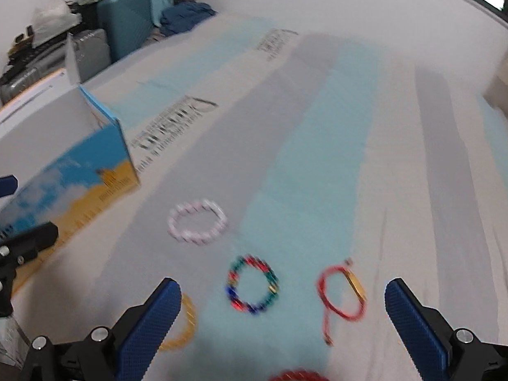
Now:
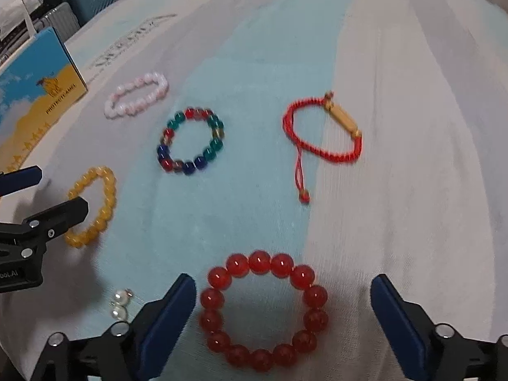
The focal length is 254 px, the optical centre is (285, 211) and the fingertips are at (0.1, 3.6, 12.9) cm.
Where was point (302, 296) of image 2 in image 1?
out of view
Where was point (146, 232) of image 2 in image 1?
[223, 351]
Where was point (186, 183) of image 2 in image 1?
[251, 320]
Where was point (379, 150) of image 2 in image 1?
[375, 311]
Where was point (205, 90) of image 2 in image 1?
[259, 237]
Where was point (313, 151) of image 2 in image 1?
[335, 310]
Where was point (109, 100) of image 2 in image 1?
[171, 217]
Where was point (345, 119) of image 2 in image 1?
[357, 286]
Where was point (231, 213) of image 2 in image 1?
[283, 345]
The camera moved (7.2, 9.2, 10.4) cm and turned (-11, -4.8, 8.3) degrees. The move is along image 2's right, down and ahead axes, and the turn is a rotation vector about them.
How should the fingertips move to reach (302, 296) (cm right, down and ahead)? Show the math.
In image 1: out of view, so can't triangulate
Estimated depth ≈ 14.0 cm
Right of the camera ≈ 1.0 cm
Down from the camera ≈ 4.9 cm
From the fingertips = (right, down, depth) − fingertips = (1.0, 4.9, 14.0) − (0.1, 3.6, 12.9) = (0.9, 1.3, 1.1) cm
If I closed now, would that point be between the fingertips? maybe
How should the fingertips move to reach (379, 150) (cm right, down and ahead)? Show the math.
In image 1: (375, 311)
Lens distortion: too large to triangulate
Estimated depth ≈ 17.9 cm
Right of the camera ≈ 7.1 cm
Down from the camera ≈ -4.6 cm
From the fingertips = (right, down, depth) − fingertips = (7.1, -4.6, 17.9) − (0.1, 3.6, 12.9) = (7.0, -8.2, 5.0) cm
If I closed now, would that point be between the fingertips? no
